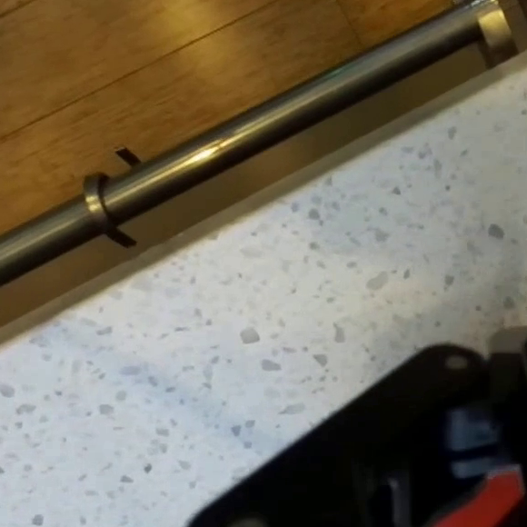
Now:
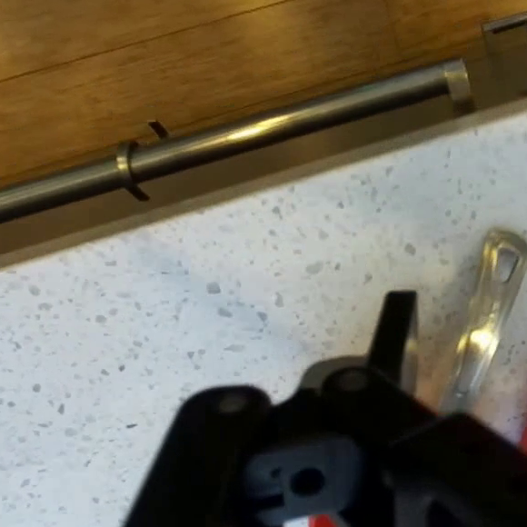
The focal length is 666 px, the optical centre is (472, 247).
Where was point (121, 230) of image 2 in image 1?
[110, 283]
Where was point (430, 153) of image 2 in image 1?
[501, 98]
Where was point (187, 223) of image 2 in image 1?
[197, 255]
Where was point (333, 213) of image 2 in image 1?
[388, 203]
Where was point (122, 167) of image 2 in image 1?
[94, 208]
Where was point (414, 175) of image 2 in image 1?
[486, 133]
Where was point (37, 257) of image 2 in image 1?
[1, 343]
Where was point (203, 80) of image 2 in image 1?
[164, 122]
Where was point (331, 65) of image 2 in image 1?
[295, 81]
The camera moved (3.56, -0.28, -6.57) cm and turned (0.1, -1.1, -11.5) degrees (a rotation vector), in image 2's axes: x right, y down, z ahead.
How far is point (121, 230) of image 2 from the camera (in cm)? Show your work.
Same point in image 1: (110, 283)
Lens distortion: small
With the camera's turn undone = (110, 283) rotated by (-0.1, 1.1, 11.5) degrees = (126, 213)
Disparity in y = 213 - 230 = -17 px
Pixels from centre = 213 - 247 = -34 px
Depth = (focal length * move down - pixels from centre * move ahead) / disparity = (666 * (-0.28) - (-34) * (-6.57)) / (-17) = (-186.48 - 223.38) / (-17) = -409.86 / (-17) = 24.1 cm
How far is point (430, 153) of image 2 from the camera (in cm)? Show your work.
Same point in image 1: (501, 98)
Lens distortion: small
With the camera's turn undone = (501, 98) rotated by (-0.1, 1.1, 11.5) degrees = (543, 109)
Disparity in x = 543 - 430 = 113 px
Pixels from centre = 543 - 472 = 71 px
Depth = (focal length * move right - pixels from centre * move ahead) / disparity = (666 * 3.56 - 71 * (-6.57)) / 113 = (2370.96 - (-466.47)) / 113 = 2837.43 / 113 = 25.1 cm
